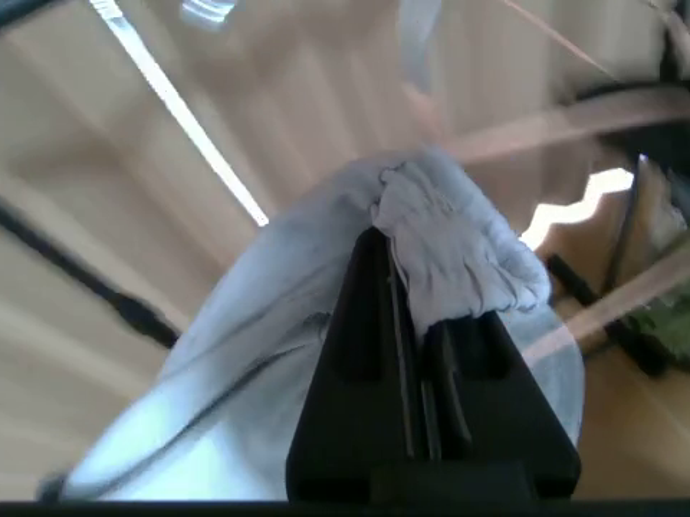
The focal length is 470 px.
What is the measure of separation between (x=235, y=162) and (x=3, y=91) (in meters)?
0.299

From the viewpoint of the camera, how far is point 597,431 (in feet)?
3.379

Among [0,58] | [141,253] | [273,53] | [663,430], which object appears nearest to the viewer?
[0,58]

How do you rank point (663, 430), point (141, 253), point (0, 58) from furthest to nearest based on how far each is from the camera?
point (663, 430)
point (141, 253)
point (0, 58)

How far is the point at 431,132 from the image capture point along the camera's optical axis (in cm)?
90.1

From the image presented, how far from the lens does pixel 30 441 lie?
107.2cm

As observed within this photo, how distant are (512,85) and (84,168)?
0.752m

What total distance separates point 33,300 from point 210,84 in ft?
1.568

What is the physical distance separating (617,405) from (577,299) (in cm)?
28.1

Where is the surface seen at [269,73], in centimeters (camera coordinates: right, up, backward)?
(-11.0, 26.9, -68.7)

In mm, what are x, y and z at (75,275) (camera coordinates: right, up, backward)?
(-257, -16, -459)

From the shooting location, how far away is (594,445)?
1014 mm

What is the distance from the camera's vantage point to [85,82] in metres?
0.603

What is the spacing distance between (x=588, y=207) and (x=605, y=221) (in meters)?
0.067

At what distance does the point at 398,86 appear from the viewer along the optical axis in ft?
2.600

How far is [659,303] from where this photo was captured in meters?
0.760

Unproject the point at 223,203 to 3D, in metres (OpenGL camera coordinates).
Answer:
(-0.207, 0.095, -0.811)

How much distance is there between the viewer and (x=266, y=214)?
0.861 meters

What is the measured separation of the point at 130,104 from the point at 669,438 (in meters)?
1.207

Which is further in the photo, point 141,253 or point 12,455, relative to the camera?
point 12,455

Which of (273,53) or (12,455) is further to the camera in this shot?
(12,455)

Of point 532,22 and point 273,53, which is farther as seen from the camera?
point 532,22

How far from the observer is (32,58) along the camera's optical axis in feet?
1.861
